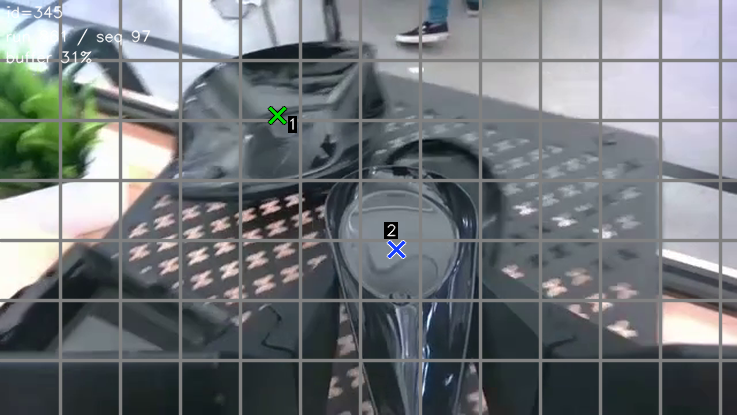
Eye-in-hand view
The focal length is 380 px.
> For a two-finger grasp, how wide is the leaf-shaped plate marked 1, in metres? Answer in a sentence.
Edge to edge, the leaf-shaped plate marked 1 spans 0.089 m.
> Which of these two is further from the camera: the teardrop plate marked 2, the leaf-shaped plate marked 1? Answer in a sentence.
As for the teardrop plate marked 2 and the leaf-shaped plate marked 1, the farther away is the leaf-shaped plate.
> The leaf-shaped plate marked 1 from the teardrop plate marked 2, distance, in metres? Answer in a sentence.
distance from the leaf-shaped plate marked 1 to the teardrop plate marked 2 is roughly 0.100 m
